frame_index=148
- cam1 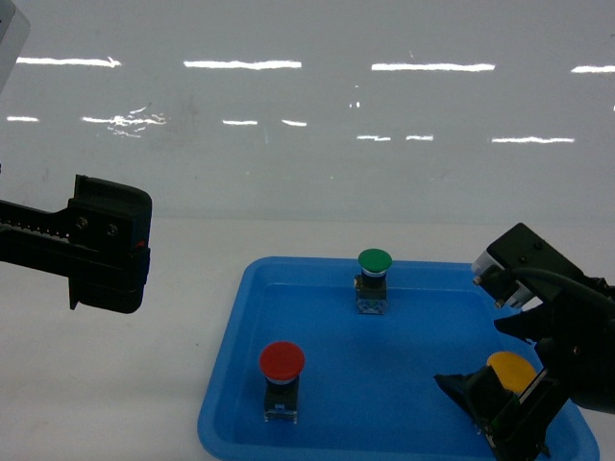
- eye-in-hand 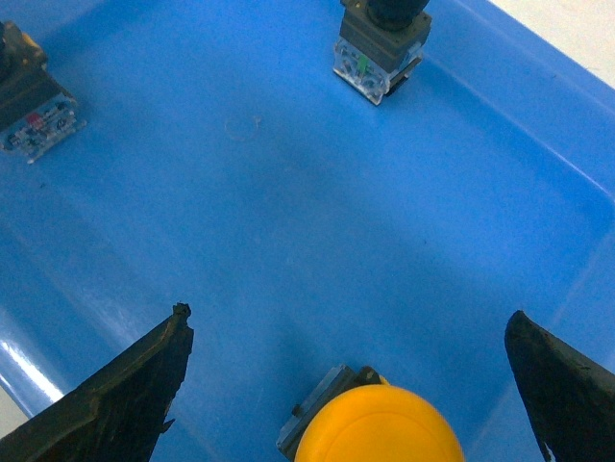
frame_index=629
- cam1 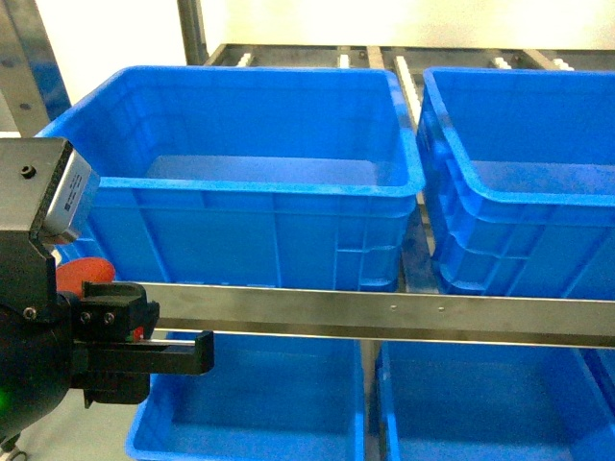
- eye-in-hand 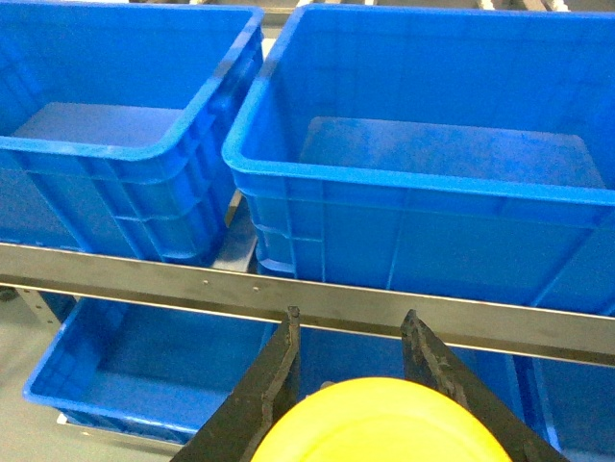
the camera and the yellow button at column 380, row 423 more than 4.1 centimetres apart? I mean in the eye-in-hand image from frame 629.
yes
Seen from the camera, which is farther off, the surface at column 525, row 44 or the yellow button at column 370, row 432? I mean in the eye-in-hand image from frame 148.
the surface at column 525, row 44
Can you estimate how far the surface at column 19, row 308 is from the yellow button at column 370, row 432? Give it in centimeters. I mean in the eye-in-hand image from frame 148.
13.6 centimetres
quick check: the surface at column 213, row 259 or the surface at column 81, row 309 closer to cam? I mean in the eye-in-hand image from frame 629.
the surface at column 213, row 259
